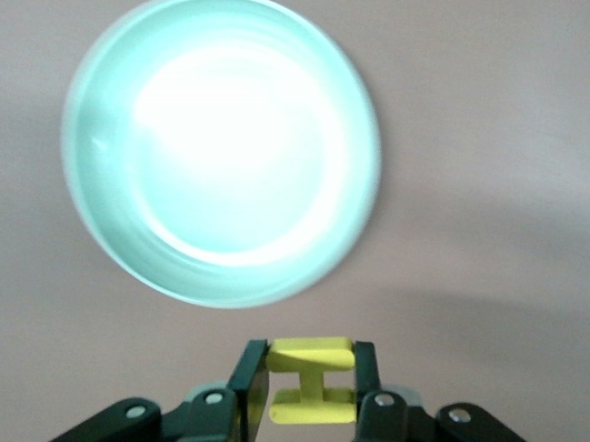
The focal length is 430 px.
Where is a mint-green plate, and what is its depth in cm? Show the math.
Position in the image: (220, 147)
Edge pixels: (76, 76), (366, 221)
Apparent span = √((366 - 76)² + (221 - 76)²) = 324 px
Actual span ≈ 20.4 cm
Distance from the camera = focal length · actual span / apparent span = 430 · 20.4 / 324 = 27.1 cm
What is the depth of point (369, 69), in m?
0.283
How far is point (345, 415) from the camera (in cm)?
14.9
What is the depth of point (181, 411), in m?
0.120
